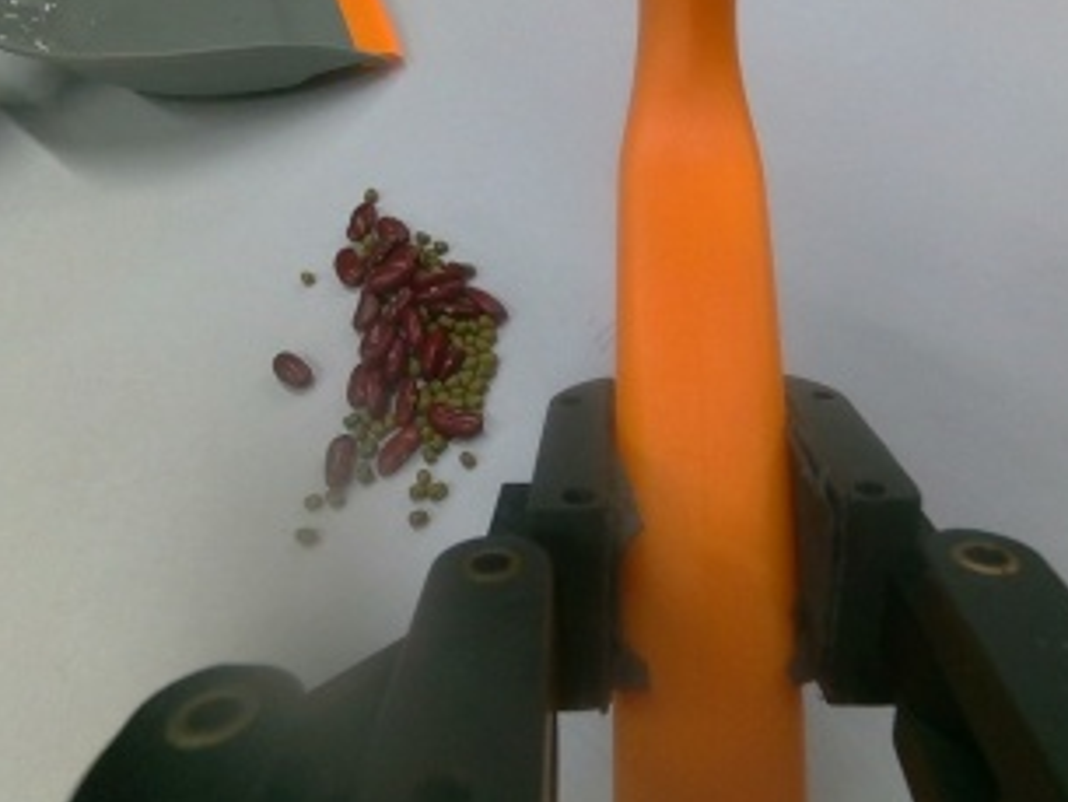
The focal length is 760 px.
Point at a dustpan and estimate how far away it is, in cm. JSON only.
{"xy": [180, 29], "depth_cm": 33.0}
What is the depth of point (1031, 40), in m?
0.26
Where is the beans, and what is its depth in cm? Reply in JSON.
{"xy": [407, 351], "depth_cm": 22.4}
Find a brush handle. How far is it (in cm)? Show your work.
Position in the image: (695, 239)
Edges: (614, 395), (786, 395)
Apparent size = 786 - 614 = 172 px
Physical size: about 2.1 cm
Depth = focal length * physical size / apparent size = 760 * 2.1 / 172 = 9.3 cm
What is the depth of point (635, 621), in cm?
8.5
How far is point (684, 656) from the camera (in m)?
0.08
